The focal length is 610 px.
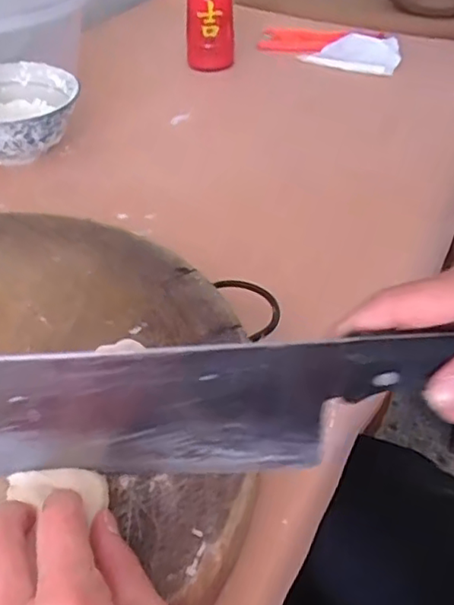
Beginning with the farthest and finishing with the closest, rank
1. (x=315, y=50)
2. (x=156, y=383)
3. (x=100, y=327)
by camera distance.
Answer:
(x=315, y=50) → (x=100, y=327) → (x=156, y=383)

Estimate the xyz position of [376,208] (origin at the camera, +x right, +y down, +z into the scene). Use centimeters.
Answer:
(23.6, -14.9, 98.8)

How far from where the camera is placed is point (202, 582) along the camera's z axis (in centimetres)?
25.4

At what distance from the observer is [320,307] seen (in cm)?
110.7

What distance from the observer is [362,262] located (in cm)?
106.1

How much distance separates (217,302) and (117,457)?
0.15 metres

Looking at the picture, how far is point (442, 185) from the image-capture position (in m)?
0.95

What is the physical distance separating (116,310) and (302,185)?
63.2cm

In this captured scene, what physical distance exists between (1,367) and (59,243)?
0.22 metres

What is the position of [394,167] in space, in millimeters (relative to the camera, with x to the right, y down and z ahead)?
(249, -203, 929)

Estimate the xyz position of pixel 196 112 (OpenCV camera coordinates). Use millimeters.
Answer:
(-44, -270, 861)

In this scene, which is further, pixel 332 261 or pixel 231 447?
pixel 332 261

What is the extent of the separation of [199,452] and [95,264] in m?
0.19

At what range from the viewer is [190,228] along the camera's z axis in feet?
3.24

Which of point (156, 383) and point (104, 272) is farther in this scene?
point (104, 272)

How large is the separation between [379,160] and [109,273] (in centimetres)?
63.0

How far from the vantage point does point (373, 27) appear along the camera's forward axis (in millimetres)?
921

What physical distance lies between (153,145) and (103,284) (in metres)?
0.53

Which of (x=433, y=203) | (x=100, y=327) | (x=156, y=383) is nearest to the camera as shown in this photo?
(x=156, y=383)

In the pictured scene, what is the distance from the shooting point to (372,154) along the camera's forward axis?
914mm

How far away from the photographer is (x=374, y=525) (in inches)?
17.81

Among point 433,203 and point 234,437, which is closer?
point 234,437

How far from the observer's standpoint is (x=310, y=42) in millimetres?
851
